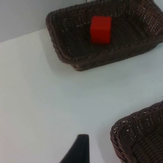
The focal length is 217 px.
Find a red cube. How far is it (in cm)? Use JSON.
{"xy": [101, 29], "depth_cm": 53.8}
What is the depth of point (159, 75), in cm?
54.1
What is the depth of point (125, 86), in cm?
52.6
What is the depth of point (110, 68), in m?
0.558
